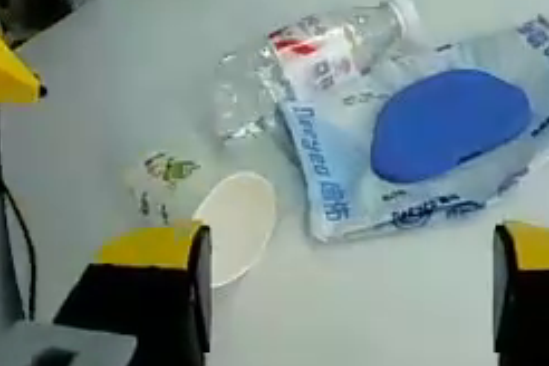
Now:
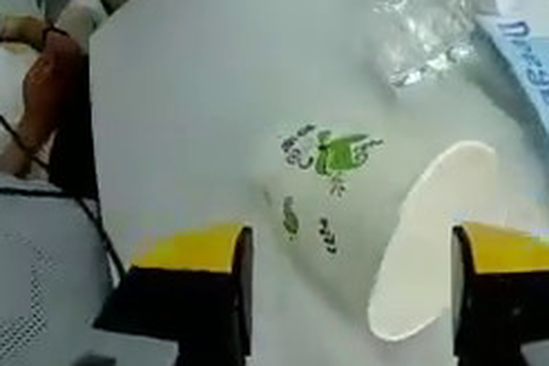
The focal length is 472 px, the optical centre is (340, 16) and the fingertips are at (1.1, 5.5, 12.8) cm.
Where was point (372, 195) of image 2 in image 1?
[189, 196]
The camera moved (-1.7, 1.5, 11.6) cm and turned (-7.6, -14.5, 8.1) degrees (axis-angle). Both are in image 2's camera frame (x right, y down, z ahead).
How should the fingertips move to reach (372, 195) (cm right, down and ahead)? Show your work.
Match in image 1: (189, 196)
Lens distortion: too large to triangulate
Depth ~ 13.4 cm
Right of the camera ~ 1.0 cm
Down from the camera ~ 5.4 cm
Offset = (right, down, depth) - fingertips = (1.0, 5.4, 13.4) - (1.1, 5.5, 12.8) = (-0.1, -0.1, 0.6) cm
Between the fingers? maybe
